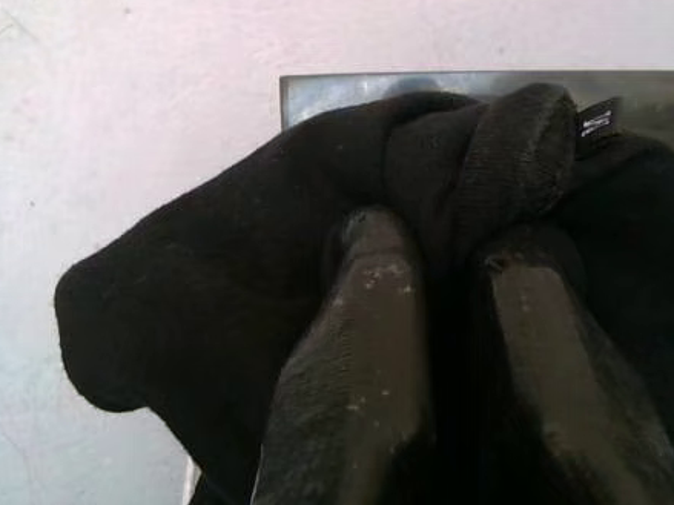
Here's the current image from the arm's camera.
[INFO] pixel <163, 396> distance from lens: 4.1 in
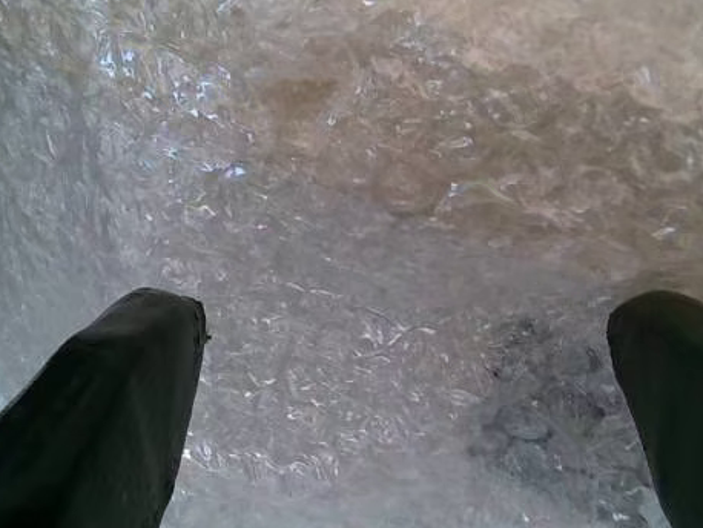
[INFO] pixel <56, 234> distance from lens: 6.0 in
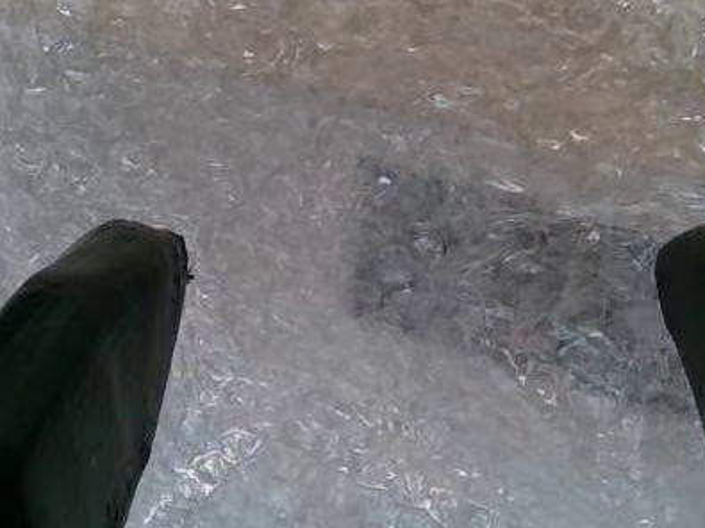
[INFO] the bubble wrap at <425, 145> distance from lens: 4.8 in
